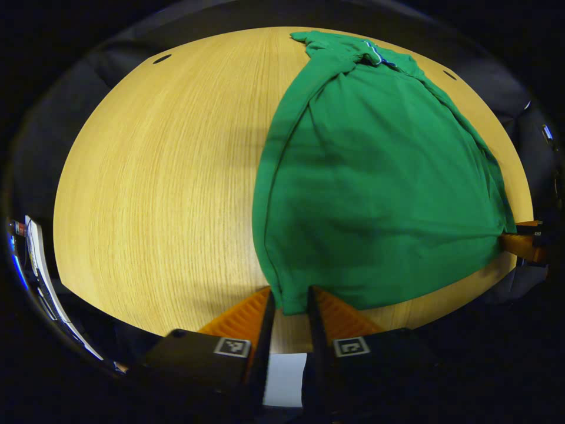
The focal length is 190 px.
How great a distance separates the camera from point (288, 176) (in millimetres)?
143

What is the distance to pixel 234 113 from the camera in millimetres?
150

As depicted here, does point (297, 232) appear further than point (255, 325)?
Yes

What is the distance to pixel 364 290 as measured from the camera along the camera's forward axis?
0.421ft

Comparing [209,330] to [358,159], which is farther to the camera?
[358,159]

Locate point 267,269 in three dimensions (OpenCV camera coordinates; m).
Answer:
(-0.011, 0.047, 0.131)

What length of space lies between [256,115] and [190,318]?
0.214 meters

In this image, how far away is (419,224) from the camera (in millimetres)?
134

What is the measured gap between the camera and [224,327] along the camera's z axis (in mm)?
78

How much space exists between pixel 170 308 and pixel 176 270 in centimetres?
4.6

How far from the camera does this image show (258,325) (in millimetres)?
82

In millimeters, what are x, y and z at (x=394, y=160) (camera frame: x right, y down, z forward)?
(101, -54, 144)

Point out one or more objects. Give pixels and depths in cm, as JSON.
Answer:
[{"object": "round wooden table", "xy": [155, 194], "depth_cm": 14.1}, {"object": "green shirt", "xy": [373, 188], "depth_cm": 14.1}]

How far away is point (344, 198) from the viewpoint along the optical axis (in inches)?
5.44

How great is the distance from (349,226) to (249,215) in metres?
0.076

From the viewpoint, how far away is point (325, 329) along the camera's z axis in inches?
2.98

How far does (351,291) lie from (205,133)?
7.73 inches
